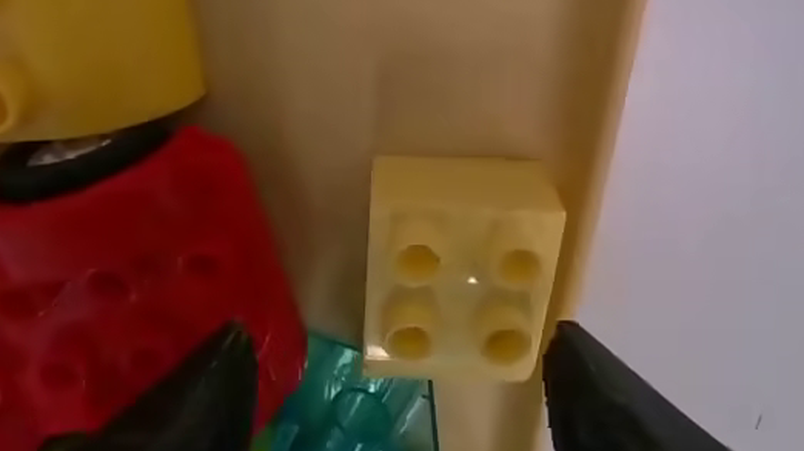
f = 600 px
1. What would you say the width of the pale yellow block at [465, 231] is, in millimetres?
32
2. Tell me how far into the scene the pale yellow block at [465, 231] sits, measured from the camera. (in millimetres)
102
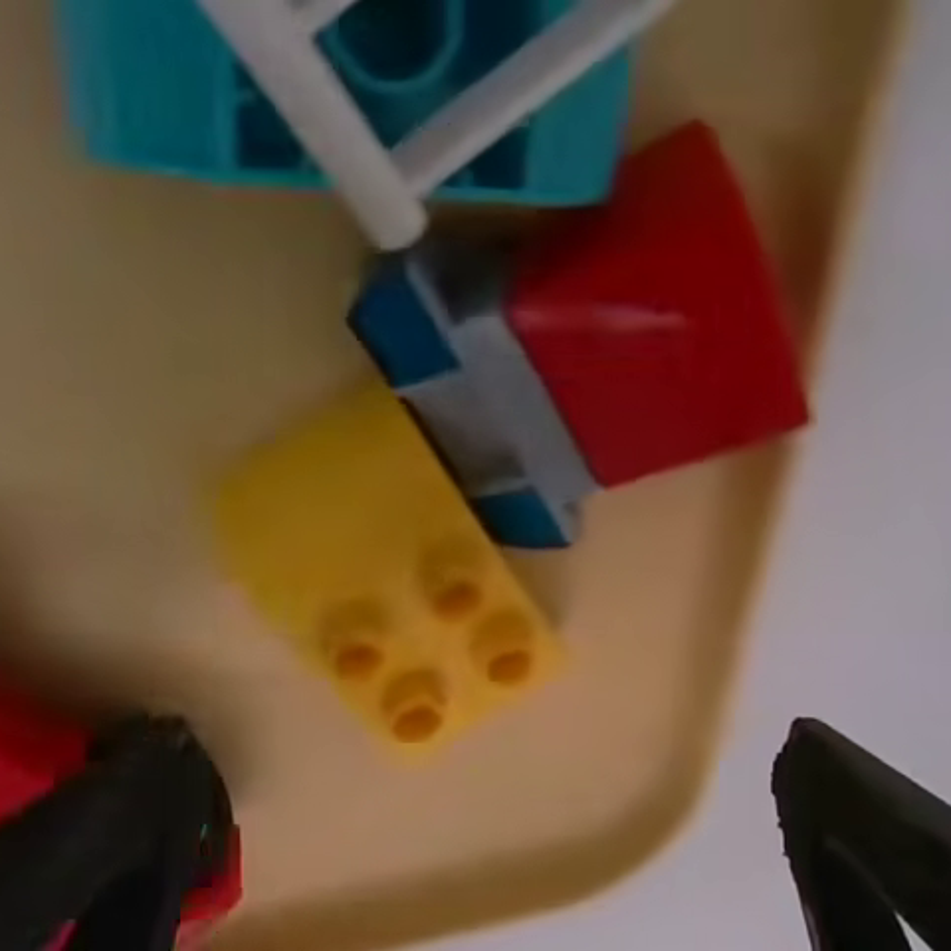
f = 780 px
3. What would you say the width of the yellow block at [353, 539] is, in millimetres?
31
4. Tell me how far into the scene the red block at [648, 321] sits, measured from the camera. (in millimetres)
93
